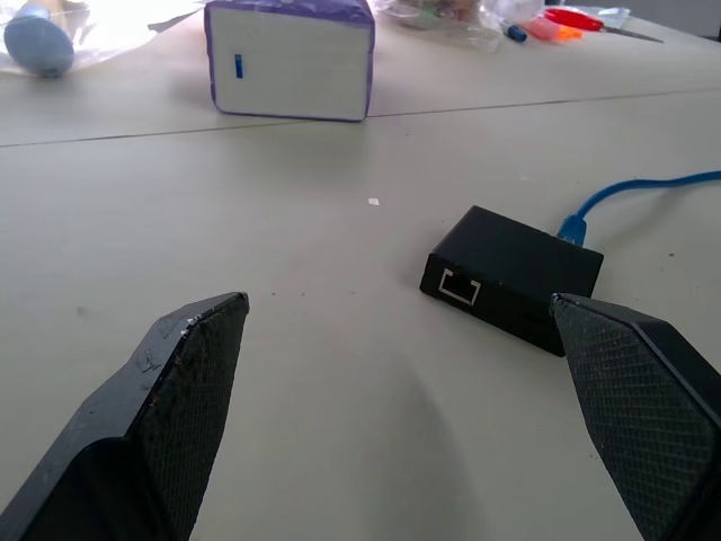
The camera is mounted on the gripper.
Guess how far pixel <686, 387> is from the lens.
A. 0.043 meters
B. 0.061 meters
B.
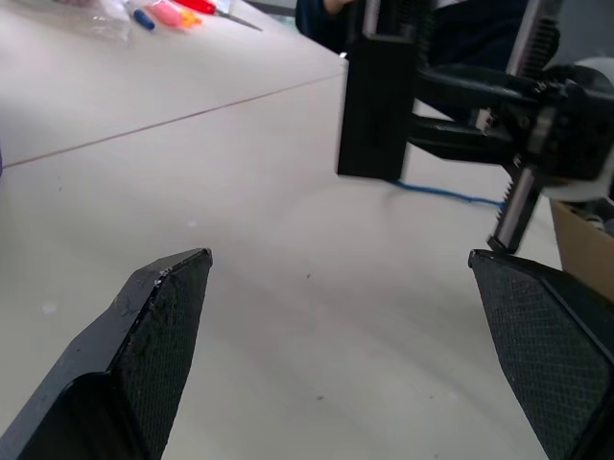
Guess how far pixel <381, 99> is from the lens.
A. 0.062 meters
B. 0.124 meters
B.
